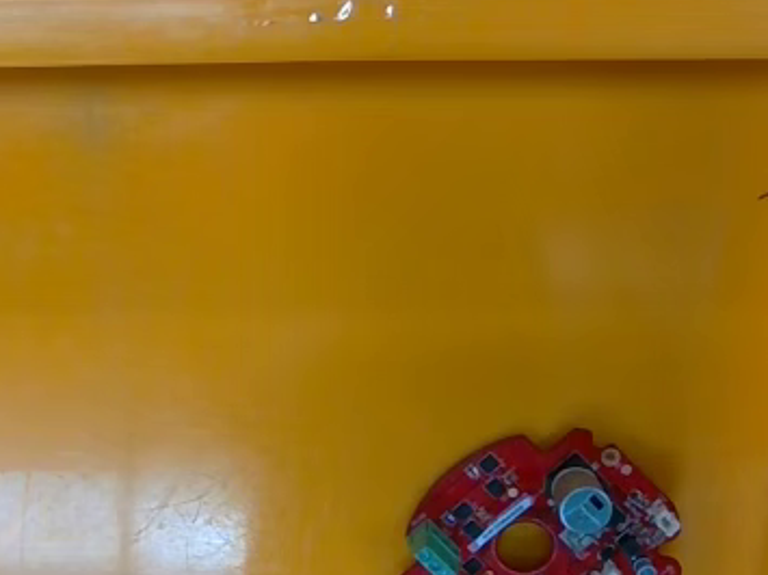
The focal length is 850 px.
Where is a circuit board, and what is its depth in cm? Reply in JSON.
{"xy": [539, 573], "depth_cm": 28.4}
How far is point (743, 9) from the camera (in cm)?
17.6
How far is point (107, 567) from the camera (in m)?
0.29
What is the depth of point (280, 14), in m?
0.17
